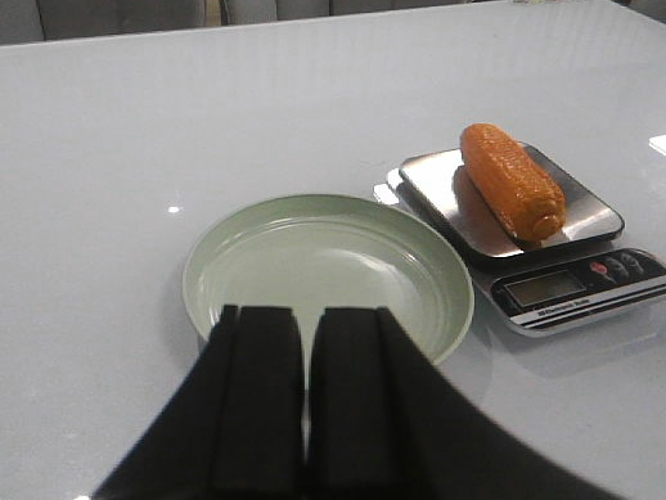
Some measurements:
the green plate @ (x=329, y=264) vs the spot at (x=25, y=50), which is further away
the spot at (x=25, y=50)
how far away is the spot at (x=86, y=90) from the camera in this shot
A rough figure will do. Don't use digits.
seventy centimetres
How far from the camera would you say the spot at (x=639, y=437) is? A rough figure will do. Don't use digits.
thirty-nine centimetres
What's the camera's distance to the spot at (x=52, y=18)? A rough figure will do. Don't use digits.
one hundred five centimetres
Say the depth of the spot at (x=288, y=449). A rough figure will do. Don't use digits.
eight centimetres
Who's closer to the camera, the spot at (x=215, y=405) or the spot at (x=264, y=111)?
the spot at (x=215, y=405)
So how far is the spot at (x=639, y=437) from the green plate @ (x=329, y=264)? A rough figure will do. Don't use digits.
twenty-three centimetres
